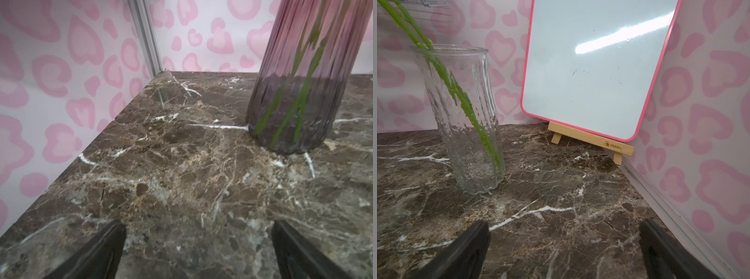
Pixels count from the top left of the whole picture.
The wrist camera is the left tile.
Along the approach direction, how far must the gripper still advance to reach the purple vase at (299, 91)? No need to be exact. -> 10 centimeters
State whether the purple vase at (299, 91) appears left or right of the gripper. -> right
